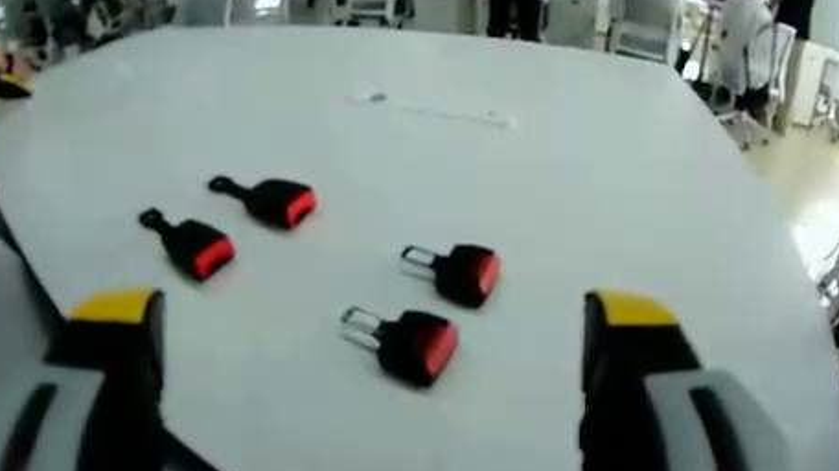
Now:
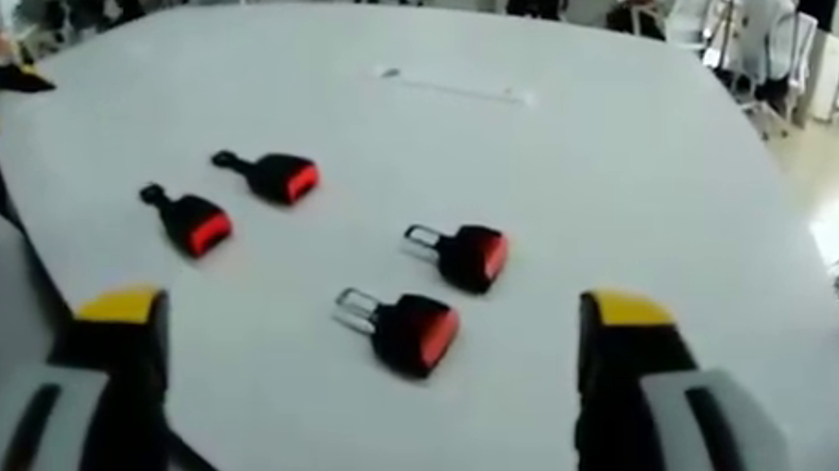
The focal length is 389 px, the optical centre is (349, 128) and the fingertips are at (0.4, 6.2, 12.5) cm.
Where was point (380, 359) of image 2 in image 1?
[385, 372]
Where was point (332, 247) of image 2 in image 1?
[332, 269]
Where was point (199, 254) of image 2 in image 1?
[203, 278]
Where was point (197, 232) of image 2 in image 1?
[201, 257]
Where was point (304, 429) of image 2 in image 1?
[316, 440]
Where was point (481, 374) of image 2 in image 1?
[480, 383]
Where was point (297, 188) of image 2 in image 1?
[295, 213]
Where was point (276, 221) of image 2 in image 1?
[276, 245]
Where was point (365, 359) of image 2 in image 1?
[370, 372]
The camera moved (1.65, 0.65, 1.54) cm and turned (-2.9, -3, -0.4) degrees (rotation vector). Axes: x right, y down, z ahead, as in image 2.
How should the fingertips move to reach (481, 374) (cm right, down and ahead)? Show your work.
In image 1: (480, 383)
Lens distortion: too large to triangulate
Depth by eye ≈ 21.1 cm
Right of the camera ≈ 8.8 cm
Down from the camera ≈ 16.5 cm
From the fingertips = (right, down, depth) − fingertips = (8.8, 16.5, 21.1) − (0.4, 6.2, 12.5) = (8.4, 10.3, 8.6) cm
Would closing now pinch that exact spot? no
